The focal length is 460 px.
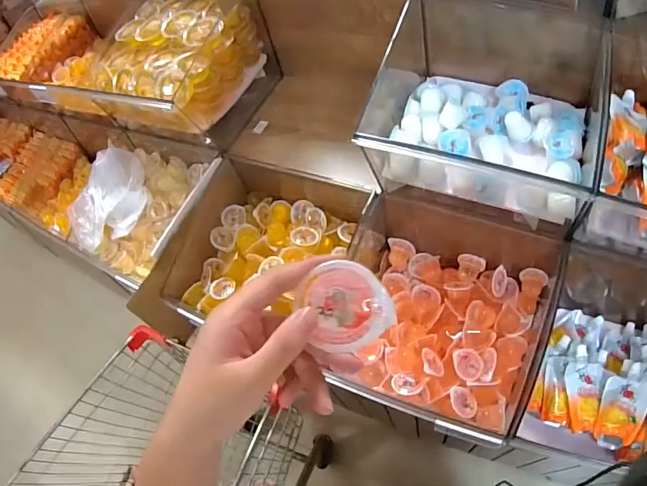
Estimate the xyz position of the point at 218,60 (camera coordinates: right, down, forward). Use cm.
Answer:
(-19.2, -32.9, 77.1)

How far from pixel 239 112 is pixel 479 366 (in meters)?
0.66

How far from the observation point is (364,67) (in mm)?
818

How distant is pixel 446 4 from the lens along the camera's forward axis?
0.75 m

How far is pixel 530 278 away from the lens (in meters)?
0.70

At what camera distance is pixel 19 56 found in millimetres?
984

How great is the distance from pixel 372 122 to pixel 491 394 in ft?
1.49

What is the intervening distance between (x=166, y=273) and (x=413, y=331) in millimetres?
430

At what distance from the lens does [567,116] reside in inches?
23.64

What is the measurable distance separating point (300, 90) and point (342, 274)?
2.374 feet

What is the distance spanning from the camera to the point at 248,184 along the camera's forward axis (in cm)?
90.7

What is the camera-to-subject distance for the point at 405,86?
69.7 centimetres

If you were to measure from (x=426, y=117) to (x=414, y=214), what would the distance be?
22.4cm

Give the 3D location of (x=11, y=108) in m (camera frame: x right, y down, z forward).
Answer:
(-1.153, -0.469, 1.349)

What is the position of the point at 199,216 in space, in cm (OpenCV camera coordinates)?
(-22.5, -4.6, 81.1)

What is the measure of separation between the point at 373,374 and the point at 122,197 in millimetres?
587

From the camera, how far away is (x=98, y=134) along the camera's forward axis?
111.8 cm

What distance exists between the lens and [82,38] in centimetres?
102.2
